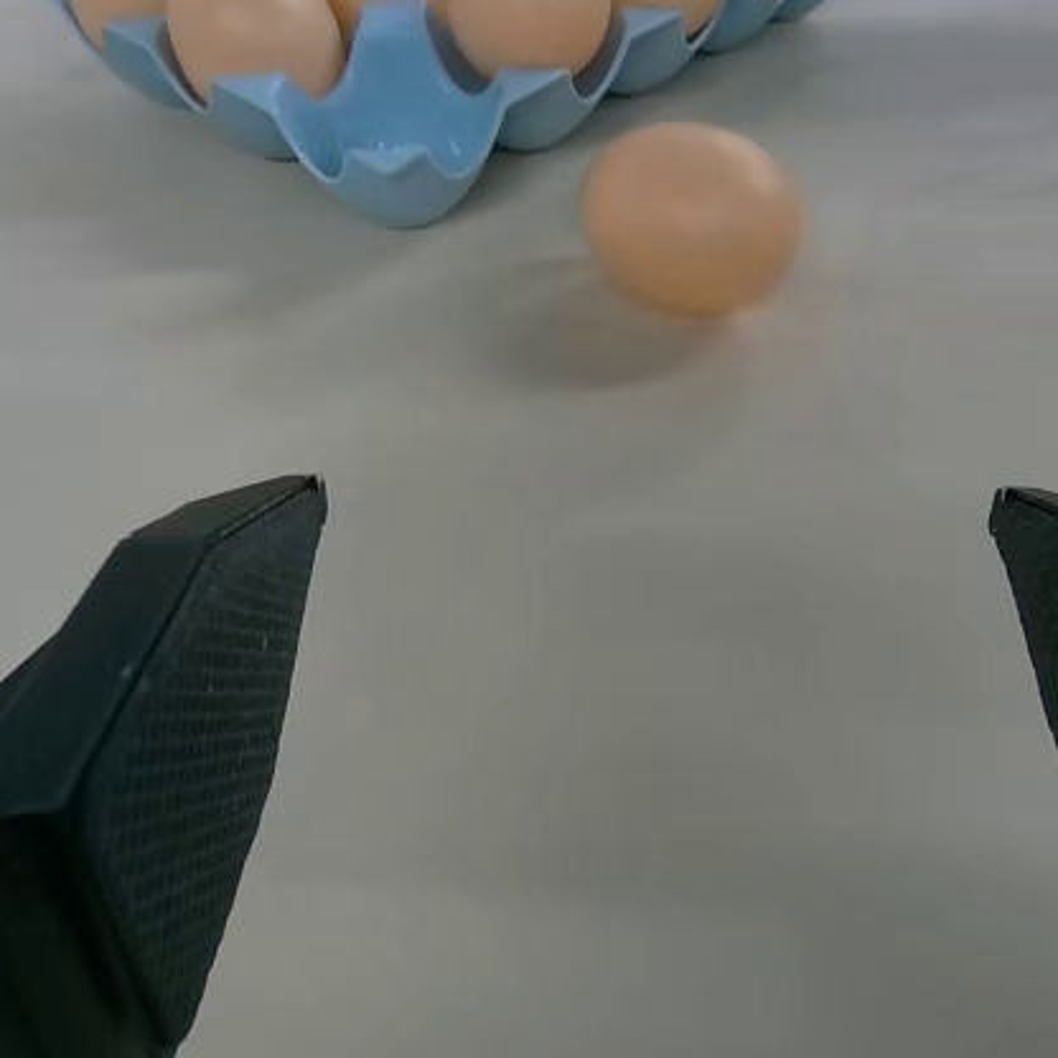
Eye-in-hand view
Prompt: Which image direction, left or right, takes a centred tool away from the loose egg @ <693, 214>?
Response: left

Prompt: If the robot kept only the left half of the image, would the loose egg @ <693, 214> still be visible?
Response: no

